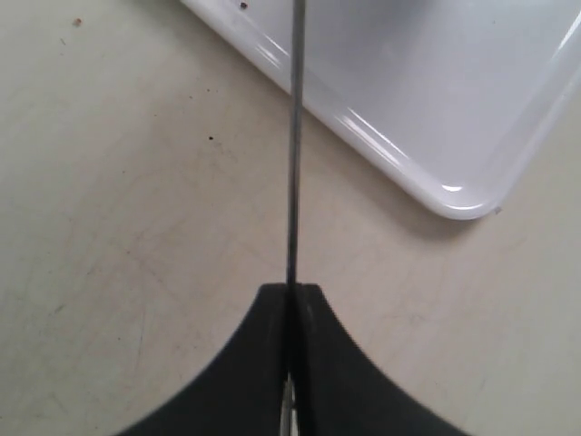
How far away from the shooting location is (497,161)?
0.242 metres

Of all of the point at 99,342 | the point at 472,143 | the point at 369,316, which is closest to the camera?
the point at 99,342

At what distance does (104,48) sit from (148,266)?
0.344ft

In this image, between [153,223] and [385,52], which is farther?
[385,52]

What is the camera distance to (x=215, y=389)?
7.0 cm

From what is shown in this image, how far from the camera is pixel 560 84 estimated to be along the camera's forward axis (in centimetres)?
25.6

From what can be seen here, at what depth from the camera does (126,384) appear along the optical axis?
19.8 cm

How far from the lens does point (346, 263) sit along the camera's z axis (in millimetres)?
222

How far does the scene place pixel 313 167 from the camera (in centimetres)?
22.5

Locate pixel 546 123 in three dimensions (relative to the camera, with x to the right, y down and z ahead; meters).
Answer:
(0.143, -0.041, 0.250)

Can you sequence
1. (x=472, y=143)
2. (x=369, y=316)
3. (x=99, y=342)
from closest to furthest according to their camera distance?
(x=99, y=342) < (x=369, y=316) < (x=472, y=143)

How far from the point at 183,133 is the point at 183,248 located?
55mm

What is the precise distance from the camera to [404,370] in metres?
0.221

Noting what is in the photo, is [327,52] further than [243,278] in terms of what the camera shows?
Yes

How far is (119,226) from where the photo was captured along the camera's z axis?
205 mm

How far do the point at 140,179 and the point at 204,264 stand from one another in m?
0.050

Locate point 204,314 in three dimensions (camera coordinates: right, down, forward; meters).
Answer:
(-0.039, 0.054, 0.207)

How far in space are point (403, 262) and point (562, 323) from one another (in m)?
0.094

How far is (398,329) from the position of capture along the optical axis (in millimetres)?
223

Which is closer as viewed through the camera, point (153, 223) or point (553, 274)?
point (153, 223)

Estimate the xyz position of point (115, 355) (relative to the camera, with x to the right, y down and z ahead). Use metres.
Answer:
(-0.076, 0.069, 0.198)

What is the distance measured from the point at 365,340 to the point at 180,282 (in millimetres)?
94

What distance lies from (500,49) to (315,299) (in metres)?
0.214
